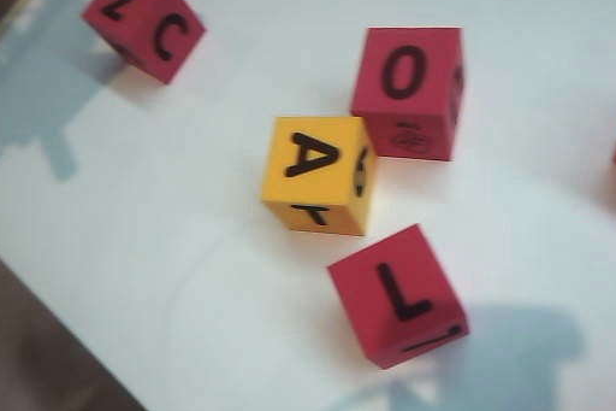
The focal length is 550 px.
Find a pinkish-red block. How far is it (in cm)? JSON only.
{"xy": [408, 93], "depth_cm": 28.4}
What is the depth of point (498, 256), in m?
0.298
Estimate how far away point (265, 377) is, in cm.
32.5
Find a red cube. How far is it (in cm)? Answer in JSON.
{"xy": [152, 28], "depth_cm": 37.1}
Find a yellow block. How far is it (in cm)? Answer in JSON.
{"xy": [318, 187], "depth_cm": 28.8}
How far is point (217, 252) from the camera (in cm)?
35.7
